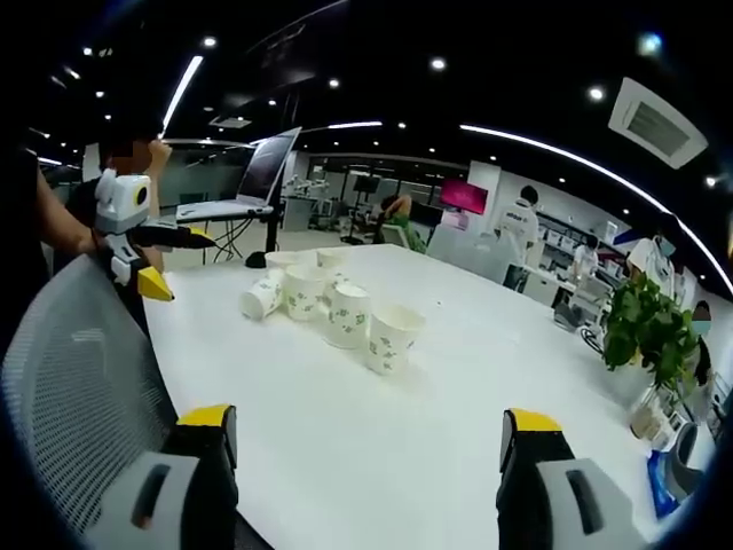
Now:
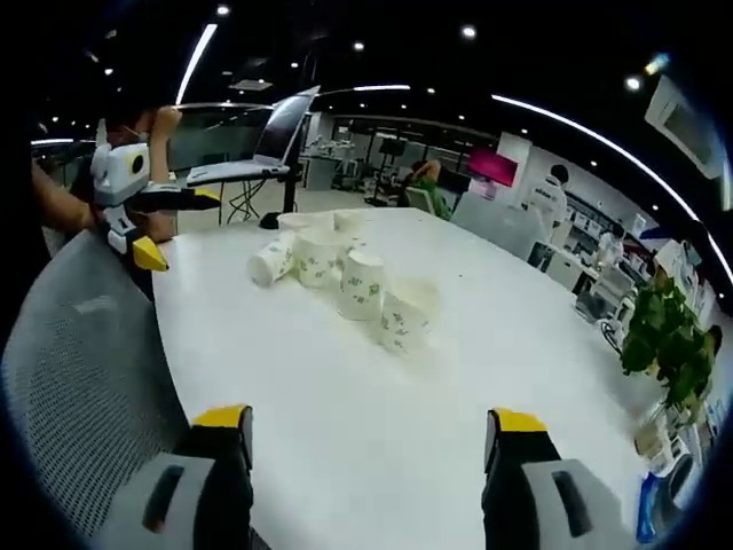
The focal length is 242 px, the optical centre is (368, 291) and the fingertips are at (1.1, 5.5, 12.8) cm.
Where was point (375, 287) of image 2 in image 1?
[360, 316]
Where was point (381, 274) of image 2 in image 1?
[367, 304]
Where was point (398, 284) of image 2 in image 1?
[384, 311]
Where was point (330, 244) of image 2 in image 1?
[316, 280]
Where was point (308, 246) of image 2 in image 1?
[296, 282]
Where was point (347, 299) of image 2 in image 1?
[336, 330]
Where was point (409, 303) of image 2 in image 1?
[396, 326]
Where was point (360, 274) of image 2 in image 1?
[347, 305]
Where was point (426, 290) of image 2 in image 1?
[411, 314]
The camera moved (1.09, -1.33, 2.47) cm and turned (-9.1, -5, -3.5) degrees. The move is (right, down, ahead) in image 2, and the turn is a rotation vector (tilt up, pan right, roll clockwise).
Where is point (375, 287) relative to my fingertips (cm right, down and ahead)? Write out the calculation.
Match in image 1: (360, 316)
Lens distortion: small
With the camera's turn undone = (360, 316) rotated by (9.1, 5, 3.5) degrees = (381, 278)
Shift in y = 278 - 287 = -9 px, too small to triangulate
Estimated depth ≈ 33.2 cm
Right of the camera = (x - centre x) · depth / focal length = (375 - 368) · 33.2 / 242 = 1.0 cm
Down from the camera = (y - centre y) · depth / focal length = (287 - 291) · 33.2 / 242 = -0.5 cm
Offset = (right, down, depth) - fingertips = (1.0, -0.5, 33.2) - (1.1, 5.5, 12.8) = (-0.1, -6.0, 20.4) cm
Between the fingers? no
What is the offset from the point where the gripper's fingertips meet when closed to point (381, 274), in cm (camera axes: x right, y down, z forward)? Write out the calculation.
Match in image 1: (367, 304)
Lens distortion: small
With the camera's turn undone = (367, 304) rotated by (9.1, 5, 3.5) degrees = (389, 266)
Shift in x = 389 - 381 = 8 px, too small to triangulate
Estimated depth ≈ 33.3 cm
Right of the camera = (x - centre x) · depth / focal length = (381 - 368) · 33.3 / 242 = 1.8 cm
Down from the camera = (y - centre y) · depth / focal length = (274 - 291) · 33.3 / 242 = -2.3 cm
Offset = (right, down, depth) - fingertips = (1.8, -2.3, 33.3) - (1.1, 5.5, 12.8) = (0.7, -7.8, 20.5) cm
Between the fingers? no
